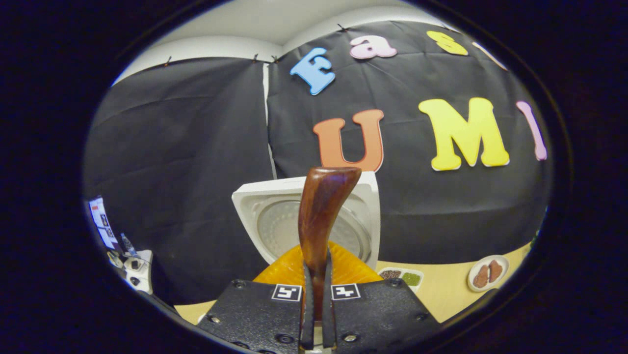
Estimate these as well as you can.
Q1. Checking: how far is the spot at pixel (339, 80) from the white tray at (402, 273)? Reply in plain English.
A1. From the spot at pixel (339, 80) to the white tray at (402, 273) it is 0.871 meters.

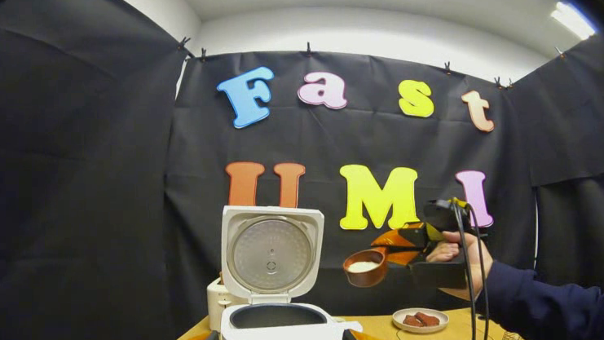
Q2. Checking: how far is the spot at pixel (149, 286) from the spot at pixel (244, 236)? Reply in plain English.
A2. From the spot at pixel (149, 286) to the spot at pixel (244, 236) it is 0.596 meters.

